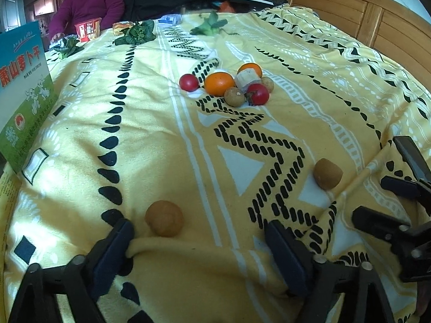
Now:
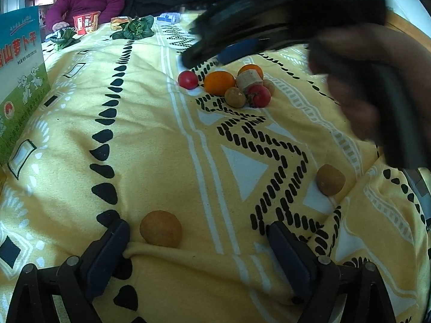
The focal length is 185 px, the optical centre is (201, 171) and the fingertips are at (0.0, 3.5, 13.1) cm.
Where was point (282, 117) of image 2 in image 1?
[281, 113]
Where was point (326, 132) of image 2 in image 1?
[325, 126]
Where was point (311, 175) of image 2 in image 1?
[308, 170]
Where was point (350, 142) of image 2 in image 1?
[350, 135]
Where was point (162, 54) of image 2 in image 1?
[163, 58]
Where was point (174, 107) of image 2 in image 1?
[175, 110]
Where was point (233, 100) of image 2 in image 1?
[232, 100]
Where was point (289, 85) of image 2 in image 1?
[289, 80]
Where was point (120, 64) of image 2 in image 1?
[123, 71]
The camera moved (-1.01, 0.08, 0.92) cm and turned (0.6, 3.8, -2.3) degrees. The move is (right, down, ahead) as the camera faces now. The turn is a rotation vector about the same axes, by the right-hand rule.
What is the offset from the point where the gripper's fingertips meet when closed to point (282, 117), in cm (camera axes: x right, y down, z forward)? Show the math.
In image 1: (281, 113)
Lens distortion: significant, but it mostly cancels in the depth
Without the rotation = (281, 113) rotated by (-0.6, -3.8, 2.3) degrees = (269, 120)
Shift in x = 269 - 282 = -13 px
Pixels from centre = 269 - 201 = 68 px
Depth = (focal length × move right - pixels from centre × move ahead) / shift = (185 × (-1.01) - 68 × 0.92) / (-13) = (-186.85 - 62.56) / (-13) = -249.41 / (-13) = 19.2 cm
Right of the camera ≈ 9.3 cm
Down from the camera ≈ -6.3 cm
From the fingertips = (right, down, depth) - fingertips = (9.3, -6.3, 19.2) - (0.0, 3.5, 13.1) = (9.3, -9.8, 6.1) cm
Would the fingertips close on that exact spot? no
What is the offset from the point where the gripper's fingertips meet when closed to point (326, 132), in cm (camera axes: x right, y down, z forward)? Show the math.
In image 1: (325, 126)
Lens distortion: significant, but it mostly cancels in the depth
Without the rotation = (325, 126) rotated by (-0.6, -3.8, 2.3) degrees = (309, 134)
Shift in x = 309 - 326 = -17 px
Pixels from centre = 309 - 201 = 108 px
Depth = (focal length × move right - pixels from centre × move ahead) / shift = (185 × (-1.01) - 108 × 0.92) / (-17) = (-186.85 - 99.36) / (-17) = -286.21 / (-17) = 16.8 cm
Right of the camera ≈ 13.9 cm
Down from the camera ≈ -4.4 cm
From the fingertips = (right, down, depth) - fingertips = (13.9, -4.4, 16.8) - (0.0, 3.5, 13.1) = (13.9, -7.9, 3.7) cm
Would the fingertips close on that exact spot? no
